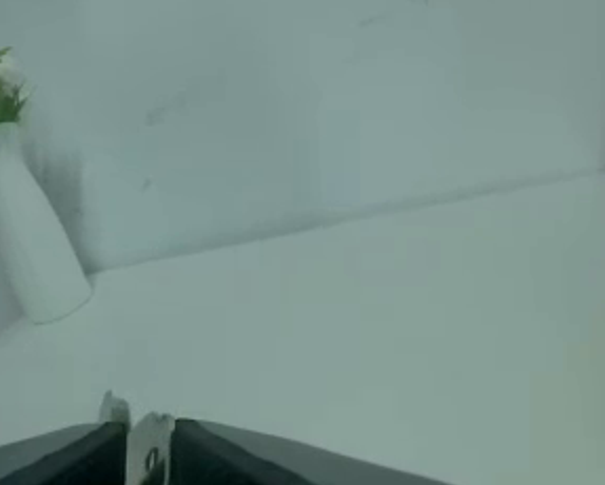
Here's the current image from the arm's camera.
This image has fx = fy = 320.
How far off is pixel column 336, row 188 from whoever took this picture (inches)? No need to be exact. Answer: 16 inches
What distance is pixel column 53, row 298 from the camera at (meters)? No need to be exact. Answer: 0.28 meters
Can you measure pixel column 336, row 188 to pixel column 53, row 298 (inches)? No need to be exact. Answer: 14 inches
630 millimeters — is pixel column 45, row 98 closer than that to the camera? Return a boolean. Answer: true
